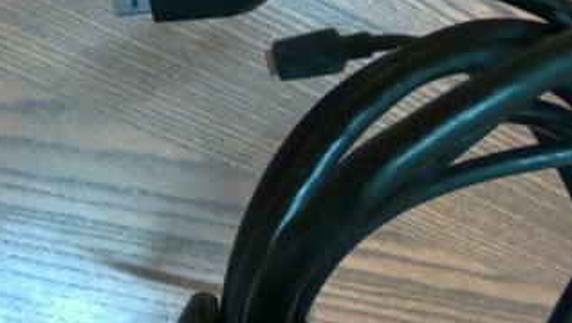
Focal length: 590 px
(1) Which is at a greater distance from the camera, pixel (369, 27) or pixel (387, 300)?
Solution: pixel (387, 300)
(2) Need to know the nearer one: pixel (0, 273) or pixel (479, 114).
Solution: pixel (479, 114)
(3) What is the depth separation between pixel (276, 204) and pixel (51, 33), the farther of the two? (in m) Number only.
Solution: 0.165
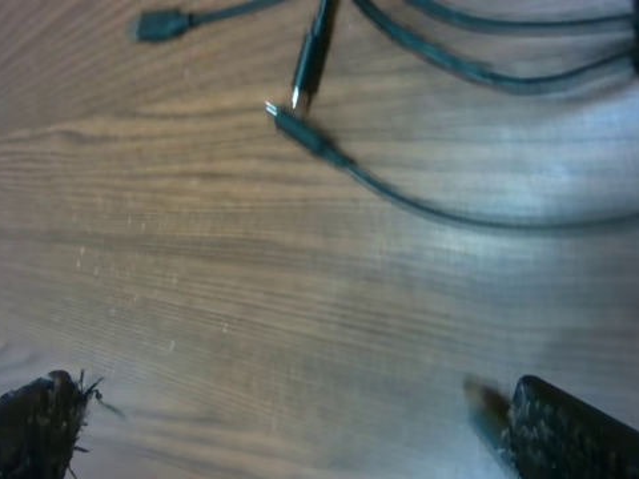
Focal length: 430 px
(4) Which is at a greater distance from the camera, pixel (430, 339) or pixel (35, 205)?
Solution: pixel (35, 205)
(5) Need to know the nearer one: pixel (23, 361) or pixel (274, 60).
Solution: pixel (274, 60)
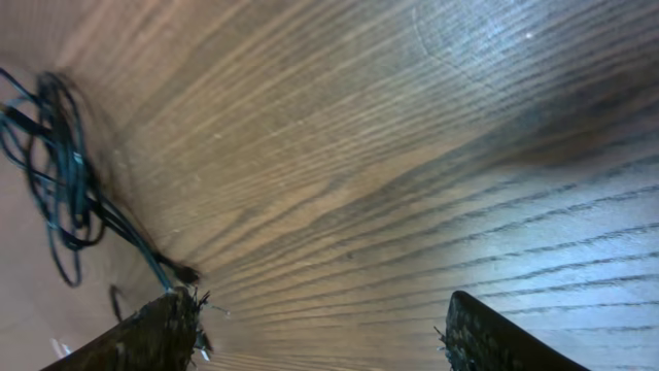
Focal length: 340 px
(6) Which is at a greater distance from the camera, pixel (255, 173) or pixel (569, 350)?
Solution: pixel (255, 173)
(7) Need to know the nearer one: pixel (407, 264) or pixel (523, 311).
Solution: pixel (523, 311)
